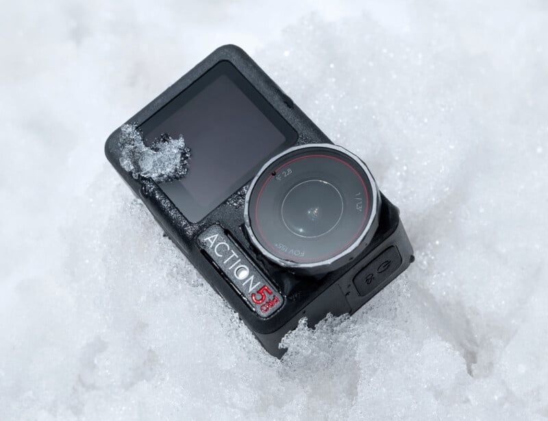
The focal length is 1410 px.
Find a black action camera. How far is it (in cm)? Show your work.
Position in the image: (266, 199)
Edges: (168, 89), (359, 306)
Size in pixels = sqrt((359 - 168)**2 + (306 - 89)**2) = 289 px
Real size ~ 7.6 cm
Depth = focal length * real size / size in pixels = 1410 * 7.6 / 289 = 37.1 cm
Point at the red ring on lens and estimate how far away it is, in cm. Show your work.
Position in the image: (330, 254)
Edges: (263, 239), (364, 182)
Size in pixels = sqrt((364 - 263)**2 + (239 - 182)**2) = 116 px
Real size ~ 3.0 cm
Depth = focal length * real size / size in pixels = 1410 * 3.0 / 116 = 36.5 cm
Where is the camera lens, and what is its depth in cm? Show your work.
Position in the image: (312, 208)
Edges: (248, 232), (375, 184)
Size in pixels = sqrt((375 - 248)**2 + (232 - 184)**2) = 136 px
Real size ~ 3.5 cm
Depth = focal length * real size / size in pixels = 1410 * 3.5 / 136 = 36.3 cm
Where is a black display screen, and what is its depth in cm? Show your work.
Position in the image: (218, 138)
Edges: (184, 214), (244, 79)
Size in pixels = sqrt((244 - 184)**2 + (214 - 79)**2) = 148 px
Real size ~ 4.1 cm
Depth = focal length * real size / size in pixels = 1410 * 4.1 / 148 = 39.1 cm
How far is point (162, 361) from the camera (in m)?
0.41
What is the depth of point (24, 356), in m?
0.42
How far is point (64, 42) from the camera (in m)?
0.45
